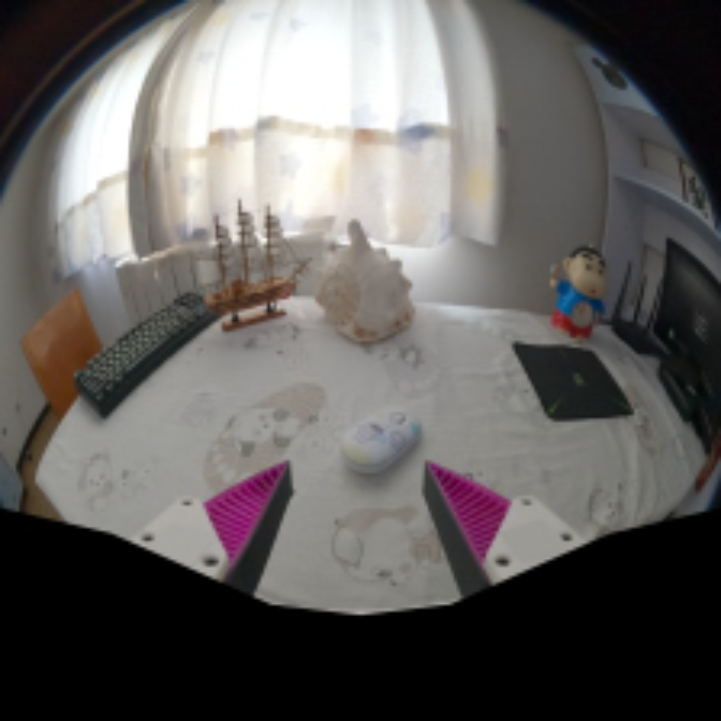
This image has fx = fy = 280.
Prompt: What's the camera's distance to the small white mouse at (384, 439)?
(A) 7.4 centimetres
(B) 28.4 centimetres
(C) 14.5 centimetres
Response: B

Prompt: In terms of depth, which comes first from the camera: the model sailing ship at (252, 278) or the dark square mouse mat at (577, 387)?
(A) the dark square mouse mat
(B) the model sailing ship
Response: A

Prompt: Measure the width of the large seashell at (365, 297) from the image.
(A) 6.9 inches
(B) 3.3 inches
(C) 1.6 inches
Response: A

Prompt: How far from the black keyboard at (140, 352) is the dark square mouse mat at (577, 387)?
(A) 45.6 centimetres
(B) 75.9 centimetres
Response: B

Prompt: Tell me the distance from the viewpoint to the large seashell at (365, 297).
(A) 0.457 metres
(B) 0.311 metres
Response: A

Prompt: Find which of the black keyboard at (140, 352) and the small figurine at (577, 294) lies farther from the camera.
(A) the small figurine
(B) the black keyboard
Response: A

